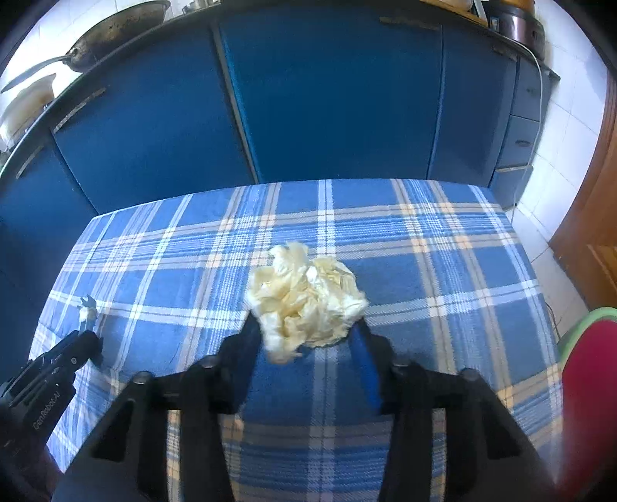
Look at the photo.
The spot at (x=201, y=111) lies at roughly 13.0 inches from the camera.
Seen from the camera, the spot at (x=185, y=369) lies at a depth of 4.8 inches.
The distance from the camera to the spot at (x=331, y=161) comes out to 19.1 inches.
